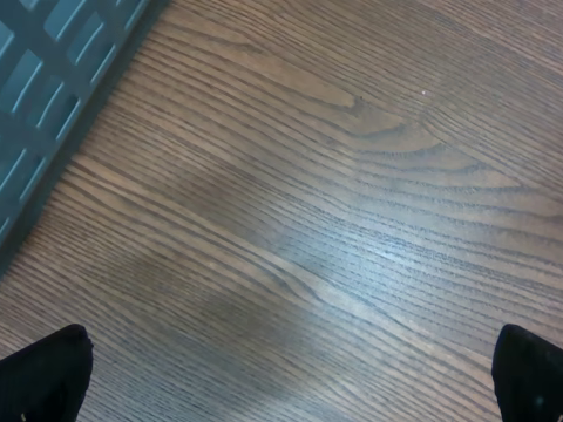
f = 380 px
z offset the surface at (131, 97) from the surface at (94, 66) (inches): 2.2
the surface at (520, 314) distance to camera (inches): 9.9
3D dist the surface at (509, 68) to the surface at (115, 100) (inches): 11.1
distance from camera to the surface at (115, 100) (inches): 10.1
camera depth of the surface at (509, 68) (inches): 10.8
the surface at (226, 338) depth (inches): 9.5
